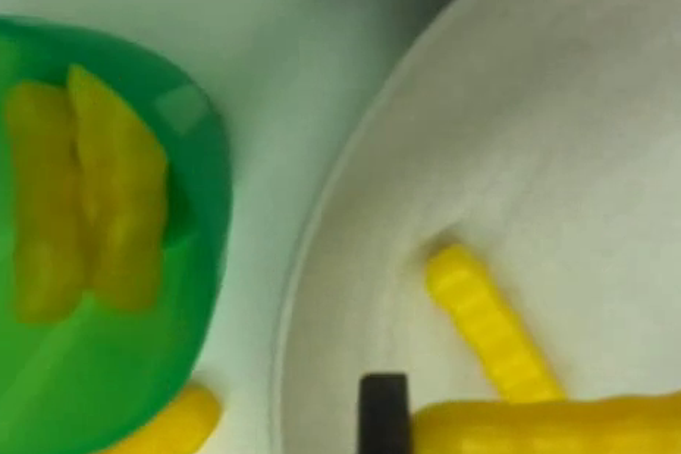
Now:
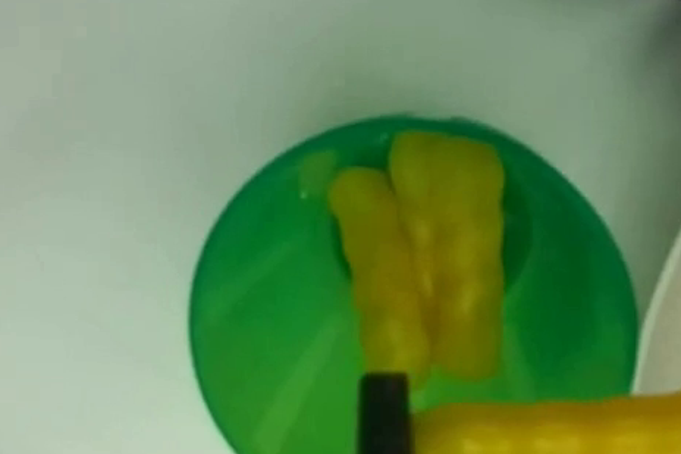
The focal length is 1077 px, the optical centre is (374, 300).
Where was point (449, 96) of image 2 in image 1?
[140, 18]
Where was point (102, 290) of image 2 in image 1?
out of view
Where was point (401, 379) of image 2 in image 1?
on the gripper
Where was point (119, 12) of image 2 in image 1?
out of view
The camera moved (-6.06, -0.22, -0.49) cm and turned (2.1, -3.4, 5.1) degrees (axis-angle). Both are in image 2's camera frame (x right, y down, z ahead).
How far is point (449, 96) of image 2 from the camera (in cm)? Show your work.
In image 1: (140, 18)
Lens distortion: small
With the camera's turn undone = (140, 18) rotated by (-2.1, 3.4, -5.1) degrees = (186, 81)
Parallax in x = 186 - 449 = -263 px
Pixels from centre = 186 - 374 = -188 px
Depth = (focal length * move right - pixels from centre * move ahead) / parallax = (1077 * (-6.06) - (-188) * (-0.49)) / (-263) = (-6526.62 - 92.12) / (-263) = -6618.74 / (-263) = 25.2 cm
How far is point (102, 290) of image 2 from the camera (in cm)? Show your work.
In image 1: out of view, so can't triangulate
Estimated depth ≈ 27.5 cm
